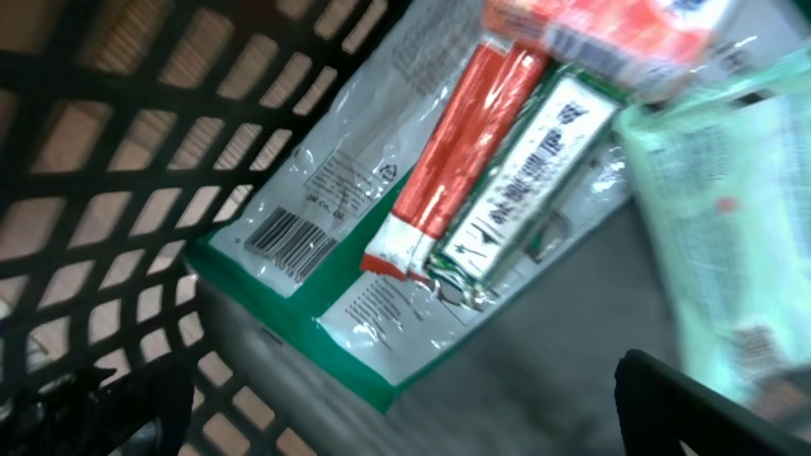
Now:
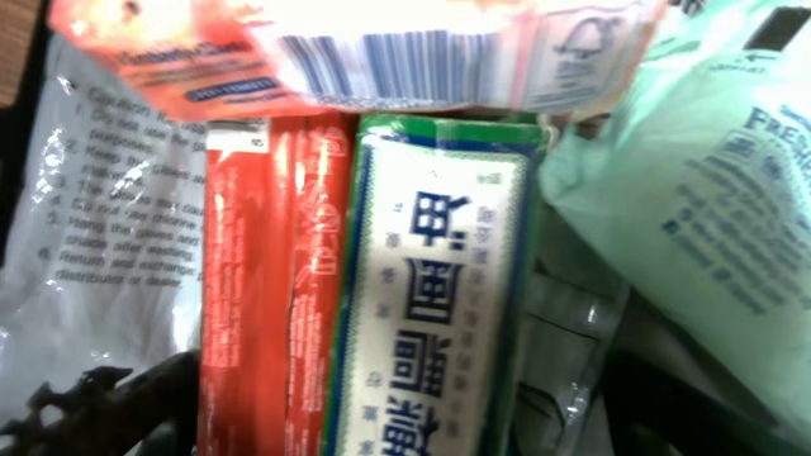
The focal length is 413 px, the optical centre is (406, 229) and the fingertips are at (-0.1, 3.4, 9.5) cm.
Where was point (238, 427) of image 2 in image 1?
[437, 168]
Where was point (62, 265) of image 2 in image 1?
[397, 59]
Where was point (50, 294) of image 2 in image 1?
[386, 70]
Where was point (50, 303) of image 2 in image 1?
[384, 74]
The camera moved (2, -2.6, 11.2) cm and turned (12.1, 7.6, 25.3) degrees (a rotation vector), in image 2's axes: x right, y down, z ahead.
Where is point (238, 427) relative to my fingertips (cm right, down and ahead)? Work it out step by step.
Match in image 1: (437, 168)
Lens distortion: small
Corrected for the turn = (437, 168) rotated by (-12.1, -7.6, -25.3) degrees = (374, 258)
Disparity in y = 258 - 427 = -169 px
Pixels from centre = 258 - 229 = 29 px
Depth = (focal length * move down - pixels from centre * move ahead) / disparity = (413 * (-2.6) - 29 * 11.2) / (-169) = (-1073.8 - 324.8) / (-169) = -1398.6 / (-169) = 8.3 cm
Right of the camera = (x - centre x) * depth / focal length = (238 - 406) * 8.3 / 413 = -3.4 cm
Down from the camera = (y - centre y) * depth / focal length = (427 - 229) * 8.3 / 413 = 4.0 cm
From the fingertips = (right, down, depth) - fingertips = (-3.4, 4.0, 8.3) - (-0.1, 3.4, 9.5) = (-3.3, 0.6, -1.2) cm
Between the fingers? maybe
